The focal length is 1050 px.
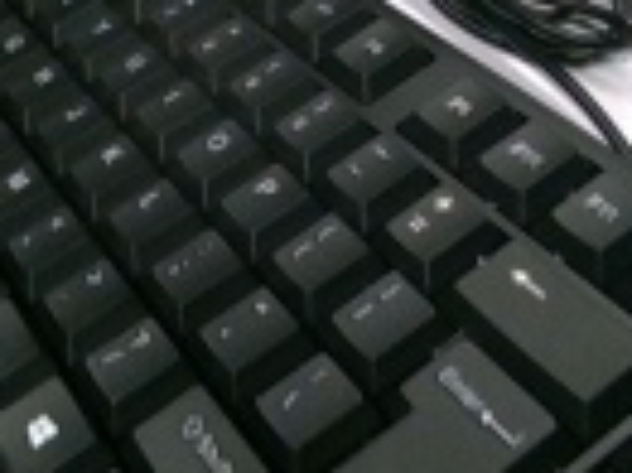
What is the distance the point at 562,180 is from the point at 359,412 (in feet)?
0.189

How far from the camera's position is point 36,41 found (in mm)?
256

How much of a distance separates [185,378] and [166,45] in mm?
95

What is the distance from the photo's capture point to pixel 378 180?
0.199 meters

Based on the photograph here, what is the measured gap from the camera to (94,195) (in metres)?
0.214

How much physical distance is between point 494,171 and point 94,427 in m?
0.085

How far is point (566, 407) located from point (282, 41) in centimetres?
11.5

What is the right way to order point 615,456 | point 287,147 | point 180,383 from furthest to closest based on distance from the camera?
point 287,147, point 180,383, point 615,456

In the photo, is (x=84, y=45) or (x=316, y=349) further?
(x=84, y=45)

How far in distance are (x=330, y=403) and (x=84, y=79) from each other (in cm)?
11.6

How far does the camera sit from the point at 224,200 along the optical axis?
205 millimetres

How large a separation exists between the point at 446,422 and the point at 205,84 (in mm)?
106

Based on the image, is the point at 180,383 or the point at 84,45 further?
the point at 84,45

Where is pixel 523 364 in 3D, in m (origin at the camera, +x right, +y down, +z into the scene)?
(0.033, 0.020, 0.169)

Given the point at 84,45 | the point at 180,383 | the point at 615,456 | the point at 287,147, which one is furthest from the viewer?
the point at 84,45

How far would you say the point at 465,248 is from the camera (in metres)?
0.186

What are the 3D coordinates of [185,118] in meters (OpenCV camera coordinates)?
(-0.028, -0.025, 0.224)

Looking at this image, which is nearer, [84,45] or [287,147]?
[287,147]

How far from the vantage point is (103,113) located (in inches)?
9.12

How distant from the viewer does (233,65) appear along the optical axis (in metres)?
0.233

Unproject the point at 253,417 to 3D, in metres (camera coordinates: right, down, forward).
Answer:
(-0.011, 0.030, 0.175)

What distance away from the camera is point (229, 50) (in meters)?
0.235

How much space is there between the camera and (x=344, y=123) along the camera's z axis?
21.1 cm
